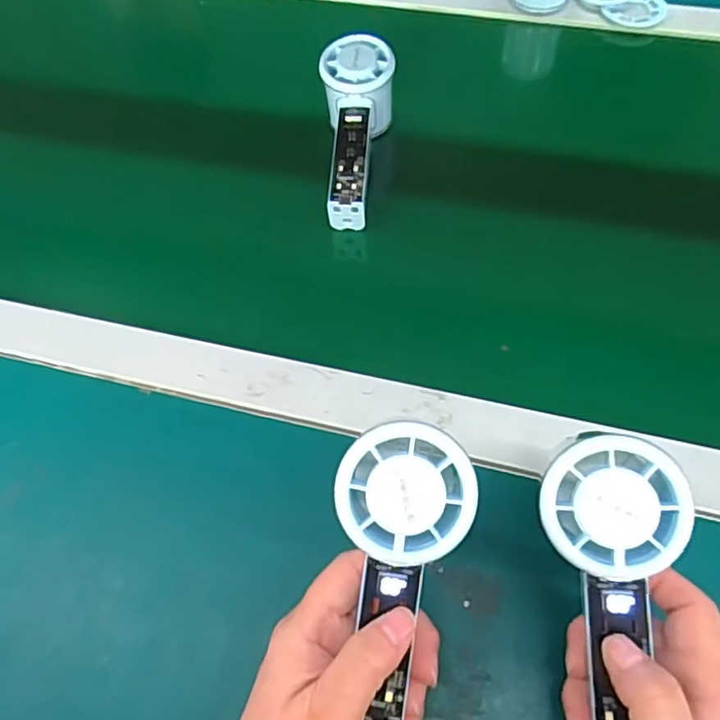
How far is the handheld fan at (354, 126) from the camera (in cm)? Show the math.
Edge pixels: (357, 33), (356, 231)
Actual size ~ 15.6 cm
Size in pixels = sqrt((357 - 356)**2 + (231 - 33)**2) = 198 px
Focal length ~ 600 px
Depth = focal length * actual size / size in pixels = 600 * 15.6 / 198 = 47.3 cm
